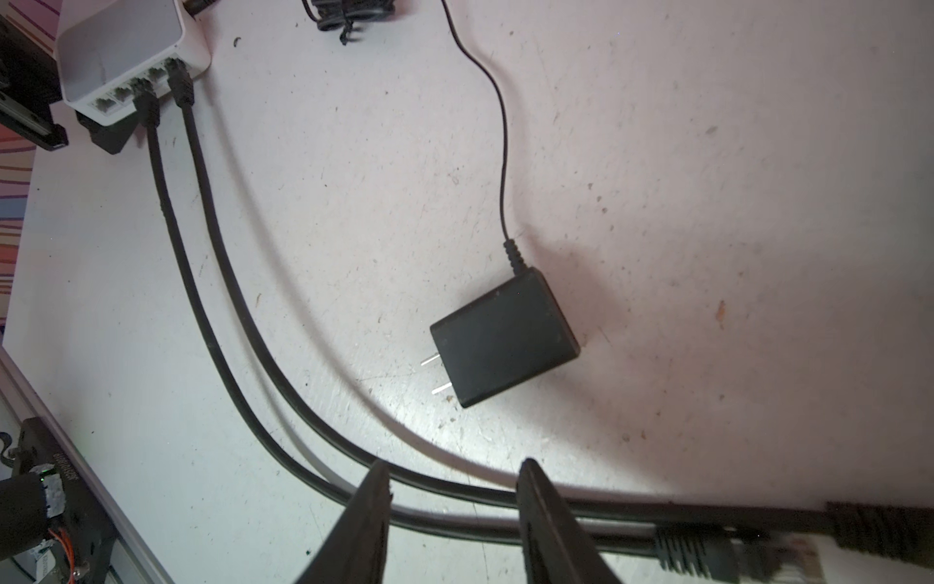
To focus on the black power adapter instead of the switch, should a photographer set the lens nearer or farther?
nearer
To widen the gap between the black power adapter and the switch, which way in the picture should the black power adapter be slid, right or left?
right
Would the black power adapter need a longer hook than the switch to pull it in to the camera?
no
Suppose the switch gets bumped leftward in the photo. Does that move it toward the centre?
no
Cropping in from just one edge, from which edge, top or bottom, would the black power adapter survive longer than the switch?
top
